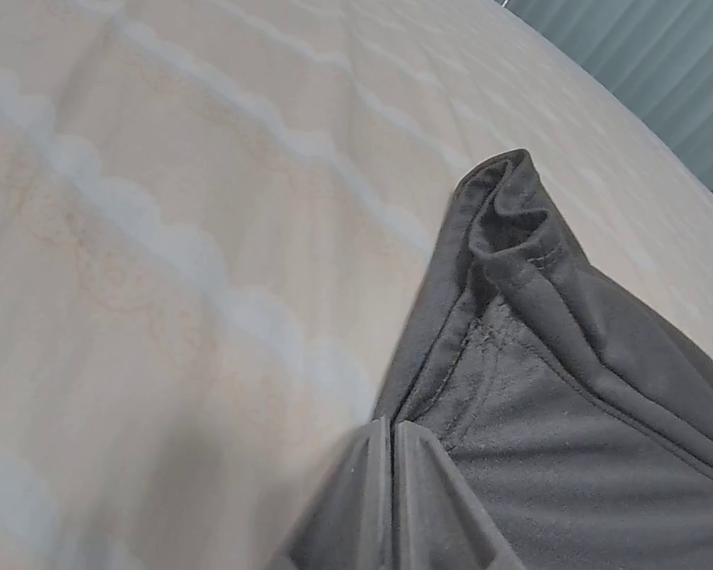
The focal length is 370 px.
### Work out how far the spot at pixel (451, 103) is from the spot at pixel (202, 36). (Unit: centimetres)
I get 17.5cm.

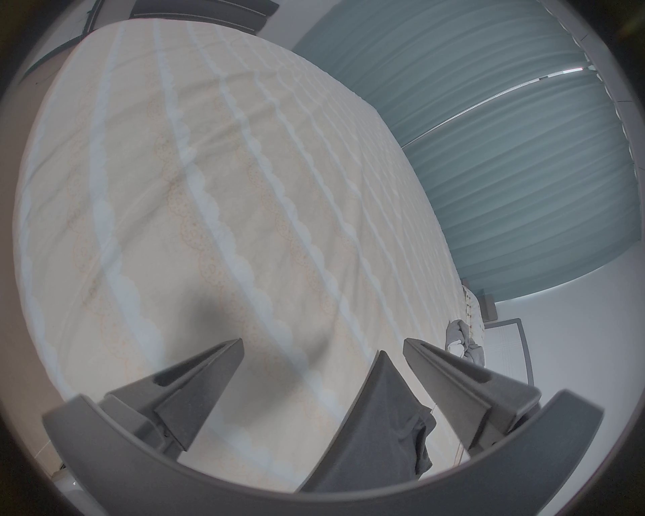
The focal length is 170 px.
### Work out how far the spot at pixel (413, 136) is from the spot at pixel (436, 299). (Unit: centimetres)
I get 132.9cm.

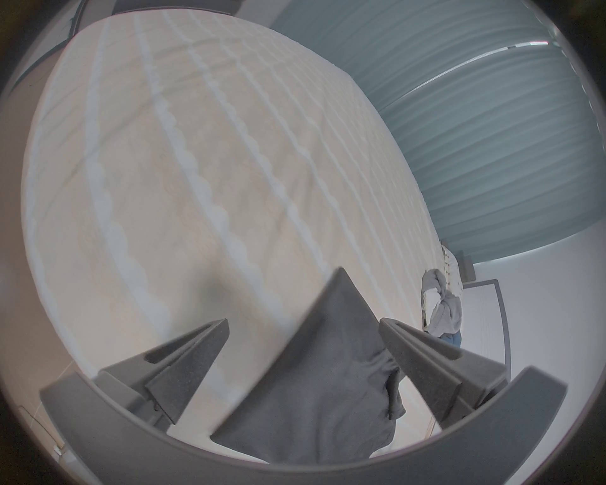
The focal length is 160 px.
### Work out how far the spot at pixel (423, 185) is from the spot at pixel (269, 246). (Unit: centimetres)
I get 160.6cm.

